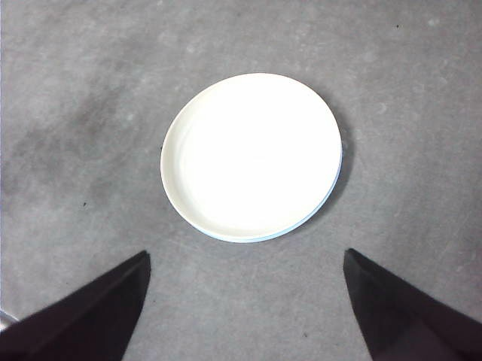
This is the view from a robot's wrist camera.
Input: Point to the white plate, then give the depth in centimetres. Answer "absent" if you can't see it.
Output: x=250, y=156, 40 centimetres
